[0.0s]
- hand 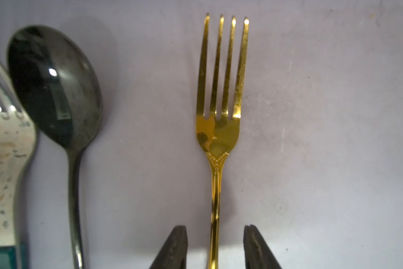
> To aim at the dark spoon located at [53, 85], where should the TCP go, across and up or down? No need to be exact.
left by 73 mm, up by 71 mm
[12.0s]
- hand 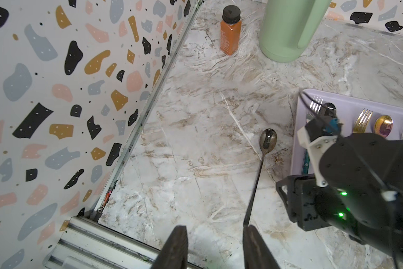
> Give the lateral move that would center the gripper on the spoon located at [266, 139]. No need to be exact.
right by 111 mm
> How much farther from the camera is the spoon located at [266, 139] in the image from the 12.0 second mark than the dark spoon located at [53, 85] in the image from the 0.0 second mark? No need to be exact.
319 mm
